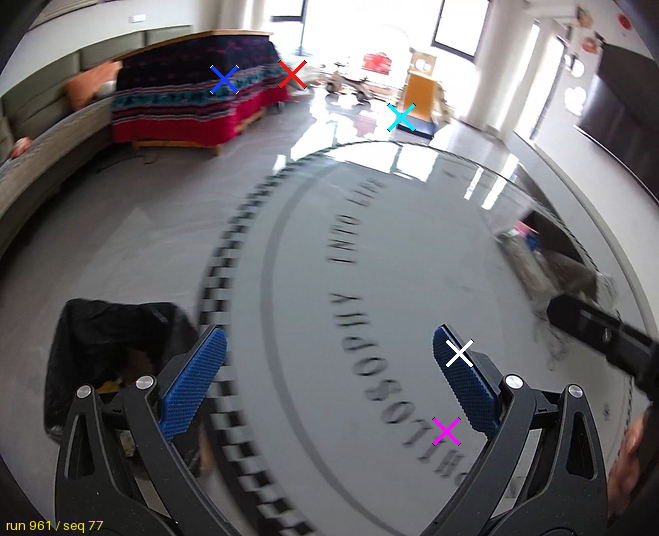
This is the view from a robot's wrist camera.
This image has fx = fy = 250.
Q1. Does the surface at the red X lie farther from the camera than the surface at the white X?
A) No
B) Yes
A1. B

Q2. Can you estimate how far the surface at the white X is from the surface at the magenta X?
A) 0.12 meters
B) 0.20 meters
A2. A

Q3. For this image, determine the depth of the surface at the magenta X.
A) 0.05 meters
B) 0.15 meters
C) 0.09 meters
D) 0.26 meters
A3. B

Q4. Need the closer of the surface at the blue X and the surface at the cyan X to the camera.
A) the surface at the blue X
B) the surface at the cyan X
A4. A

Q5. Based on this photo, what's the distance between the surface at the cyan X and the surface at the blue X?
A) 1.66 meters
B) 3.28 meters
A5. A

